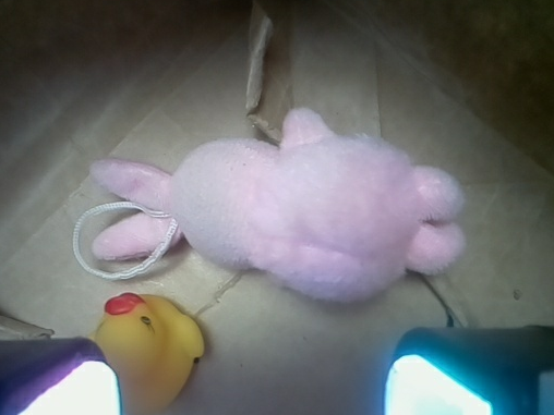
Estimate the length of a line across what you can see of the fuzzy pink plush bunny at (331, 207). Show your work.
True size ~ 10.6 cm
Endpoints: (93, 163), (460, 231)
Size in the image = sqrt((460 - 93)**2 + (231 - 163)**2) = 373 px
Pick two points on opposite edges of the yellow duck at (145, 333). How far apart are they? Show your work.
True size ~ 3.3 cm
Endpoints: (127, 293), (174, 397)
Size in the image = sqrt((174 - 127)**2 + (397 - 293)**2) = 114 px
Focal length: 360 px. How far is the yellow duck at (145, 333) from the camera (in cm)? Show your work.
Depth = focal length * true size / size in the image = 360 * 3.3 / 114 = 10.4 cm
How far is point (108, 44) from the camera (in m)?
0.118
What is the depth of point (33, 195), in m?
0.121
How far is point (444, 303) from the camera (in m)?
0.108
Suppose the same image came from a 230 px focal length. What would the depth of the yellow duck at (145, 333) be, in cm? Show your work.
Depth = focal length * true size / size in the image = 230 * 3.3 / 114 = 6.7 cm
